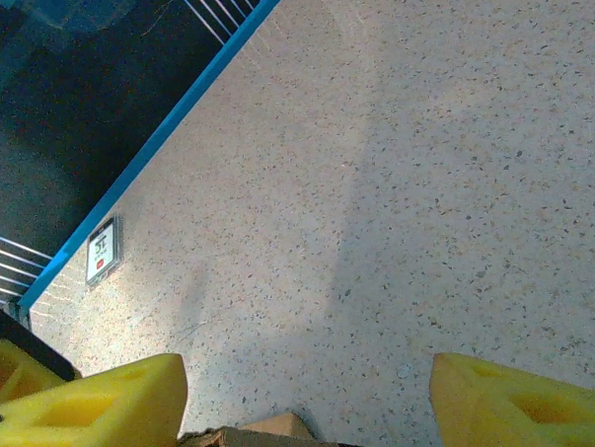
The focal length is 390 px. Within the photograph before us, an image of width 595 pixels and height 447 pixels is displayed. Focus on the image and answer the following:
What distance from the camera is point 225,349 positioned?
301mm

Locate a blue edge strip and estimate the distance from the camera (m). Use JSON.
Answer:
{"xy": [183, 108], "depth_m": 0.582}

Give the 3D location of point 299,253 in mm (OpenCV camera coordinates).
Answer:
(2, 23, 305)

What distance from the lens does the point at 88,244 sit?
500 mm

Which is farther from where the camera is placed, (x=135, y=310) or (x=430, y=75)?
(x=135, y=310)

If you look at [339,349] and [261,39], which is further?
[261,39]

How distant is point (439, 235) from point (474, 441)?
188mm

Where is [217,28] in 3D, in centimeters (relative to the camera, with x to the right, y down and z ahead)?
(-12.4, -30.4, 60.3)

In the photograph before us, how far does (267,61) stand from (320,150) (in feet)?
0.663

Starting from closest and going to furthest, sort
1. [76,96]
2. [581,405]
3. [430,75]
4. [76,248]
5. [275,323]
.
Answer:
[581,405] < [275,323] < [430,75] < [76,96] < [76,248]

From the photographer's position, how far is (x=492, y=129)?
0.857ft

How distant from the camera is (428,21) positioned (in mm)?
352

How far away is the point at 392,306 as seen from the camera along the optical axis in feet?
0.791

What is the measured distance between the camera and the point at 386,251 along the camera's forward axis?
26.2cm

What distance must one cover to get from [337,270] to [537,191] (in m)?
0.135

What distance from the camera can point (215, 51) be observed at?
61.6cm

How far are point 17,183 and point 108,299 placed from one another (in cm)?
24.7

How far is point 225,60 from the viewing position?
1.902 feet
